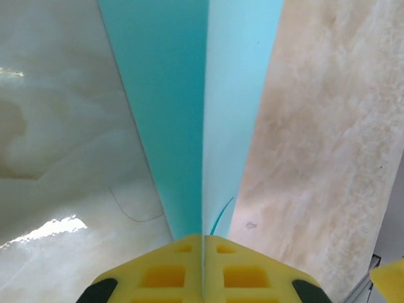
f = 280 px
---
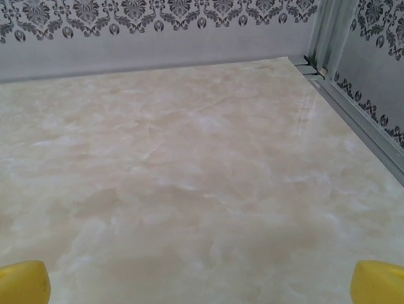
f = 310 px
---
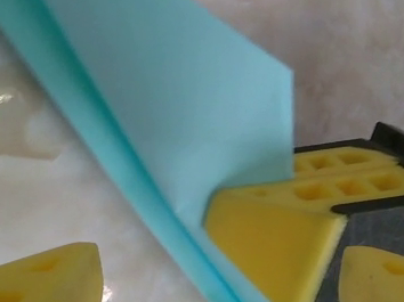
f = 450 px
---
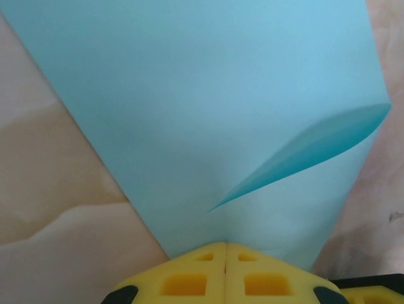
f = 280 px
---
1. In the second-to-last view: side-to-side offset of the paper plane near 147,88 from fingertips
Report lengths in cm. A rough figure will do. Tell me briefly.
Approximately 2 cm to the left.
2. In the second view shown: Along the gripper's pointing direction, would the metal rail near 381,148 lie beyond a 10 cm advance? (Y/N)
Y
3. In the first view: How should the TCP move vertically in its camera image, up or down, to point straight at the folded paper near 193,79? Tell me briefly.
Head up to aim at the folded paper near 193,79.
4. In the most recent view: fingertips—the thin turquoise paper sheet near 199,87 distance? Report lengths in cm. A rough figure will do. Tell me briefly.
The thin turquoise paper sheet near 199,87 is 6 cm away.
